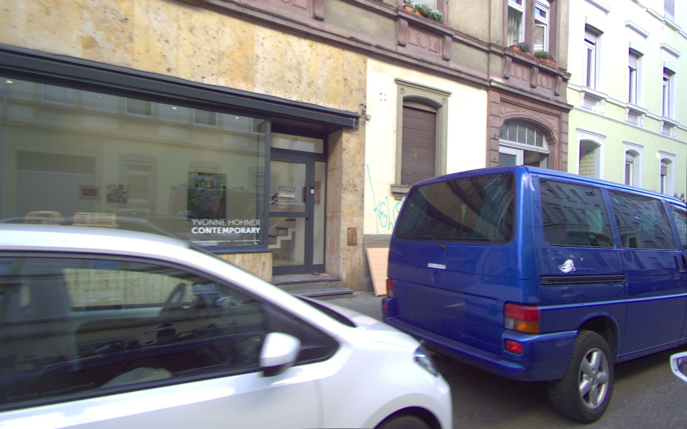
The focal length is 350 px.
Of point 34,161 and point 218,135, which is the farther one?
point 218,135

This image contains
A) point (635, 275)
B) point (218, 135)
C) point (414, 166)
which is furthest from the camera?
point (218, 135)

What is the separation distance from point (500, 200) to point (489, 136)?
614 centimetres

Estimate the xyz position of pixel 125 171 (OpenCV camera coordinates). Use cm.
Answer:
(-570, -112, 911)

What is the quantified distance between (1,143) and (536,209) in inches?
421

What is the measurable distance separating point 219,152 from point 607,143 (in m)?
12.0

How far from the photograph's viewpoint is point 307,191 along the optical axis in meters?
6.61

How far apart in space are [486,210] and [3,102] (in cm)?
1049

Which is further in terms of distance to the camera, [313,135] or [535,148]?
[535,148]

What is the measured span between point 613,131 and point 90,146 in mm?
15235

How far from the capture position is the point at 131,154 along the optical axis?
9146mm

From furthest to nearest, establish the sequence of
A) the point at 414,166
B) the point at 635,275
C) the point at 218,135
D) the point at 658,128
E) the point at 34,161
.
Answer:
the point at 658,128
the point at 218,135
the point at 34,161
the point at 414,166
the point at 635,275

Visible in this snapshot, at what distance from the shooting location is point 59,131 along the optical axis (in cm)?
839

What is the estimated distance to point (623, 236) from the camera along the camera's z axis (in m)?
3.15

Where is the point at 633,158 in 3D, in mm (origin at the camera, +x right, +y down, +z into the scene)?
(9945, -1947, 12214)

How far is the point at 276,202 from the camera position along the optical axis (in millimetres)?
9815

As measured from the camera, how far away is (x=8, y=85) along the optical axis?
4.52m

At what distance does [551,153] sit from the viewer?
31.7 feet

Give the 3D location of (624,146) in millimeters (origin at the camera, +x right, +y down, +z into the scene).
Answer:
(9324, -2268, 11798)

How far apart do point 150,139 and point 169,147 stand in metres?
0.49

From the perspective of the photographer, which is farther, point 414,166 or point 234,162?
point 234,162

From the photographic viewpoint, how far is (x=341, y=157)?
6287mm

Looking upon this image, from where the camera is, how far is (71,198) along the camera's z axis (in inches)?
337
